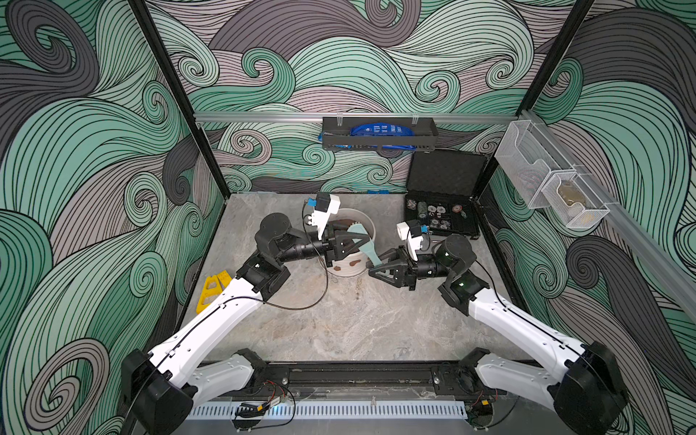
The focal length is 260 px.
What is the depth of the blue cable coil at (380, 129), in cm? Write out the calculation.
Real size: about 22.5 cm
Endpoints: (349, 129), (411, 129)
Size in the image = 411 - 349 = 62 px
Distance from the camera = focal length * real size / size in the image = 260 * 22.5 / 62 = 94.4 cm
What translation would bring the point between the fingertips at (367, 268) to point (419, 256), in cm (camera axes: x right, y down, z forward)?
11.4, -3.1, -2.1
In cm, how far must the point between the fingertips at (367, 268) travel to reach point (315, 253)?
13.8
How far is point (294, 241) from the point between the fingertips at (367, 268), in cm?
19.1
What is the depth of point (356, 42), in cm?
79.2
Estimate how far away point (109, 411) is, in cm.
63.8
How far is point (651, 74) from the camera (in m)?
0.572
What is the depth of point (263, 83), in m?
0.903
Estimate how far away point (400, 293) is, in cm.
92.7
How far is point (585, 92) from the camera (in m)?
0.729
